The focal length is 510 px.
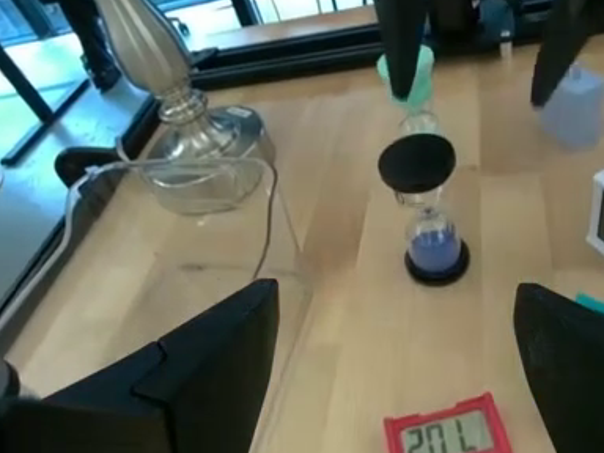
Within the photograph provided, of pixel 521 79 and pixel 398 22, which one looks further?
pixel 521 79

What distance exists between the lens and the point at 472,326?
1.052 feet

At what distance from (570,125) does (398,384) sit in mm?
248

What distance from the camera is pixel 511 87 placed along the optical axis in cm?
47.9

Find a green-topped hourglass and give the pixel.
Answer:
[420,87]

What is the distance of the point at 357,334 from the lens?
346 mm

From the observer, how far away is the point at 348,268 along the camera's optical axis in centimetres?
38.8

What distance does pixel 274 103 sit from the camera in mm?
598

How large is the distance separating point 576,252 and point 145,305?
1.090ft

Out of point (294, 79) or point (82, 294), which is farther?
point (294, 79)

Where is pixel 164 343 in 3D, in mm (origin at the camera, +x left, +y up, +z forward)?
(20, -17, 77)

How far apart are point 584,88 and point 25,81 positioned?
3.01 m

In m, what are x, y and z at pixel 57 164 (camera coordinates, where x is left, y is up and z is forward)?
(0.272, 0.070, 0.593)

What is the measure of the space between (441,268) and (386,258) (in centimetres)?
4.8

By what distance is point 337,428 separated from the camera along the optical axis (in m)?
0.30

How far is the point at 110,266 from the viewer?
0.48 meters

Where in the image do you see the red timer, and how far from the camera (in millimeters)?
(445, 438), 269 millimeters

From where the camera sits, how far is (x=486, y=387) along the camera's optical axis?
0.29 meters

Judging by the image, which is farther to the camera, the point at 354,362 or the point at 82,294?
the point at 82,294
